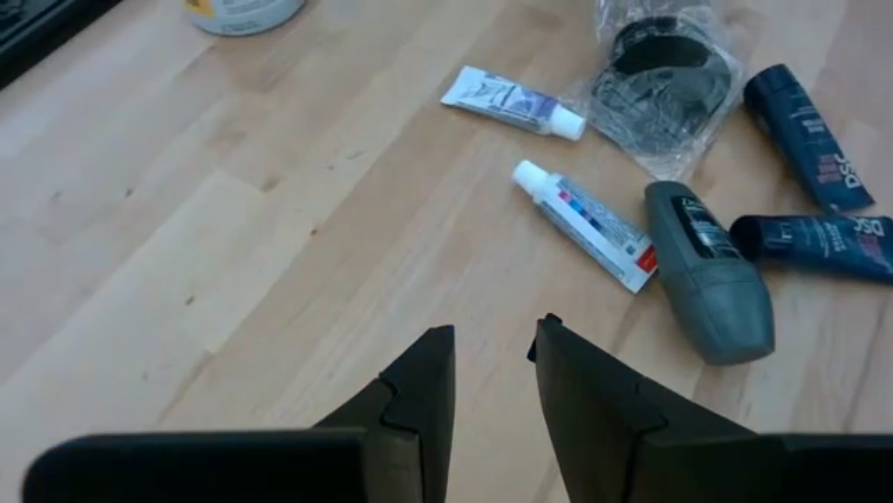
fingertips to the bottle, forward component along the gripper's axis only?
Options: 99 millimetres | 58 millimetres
99 millimetres
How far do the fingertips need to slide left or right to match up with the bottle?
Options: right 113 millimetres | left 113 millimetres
right 113 millimetres
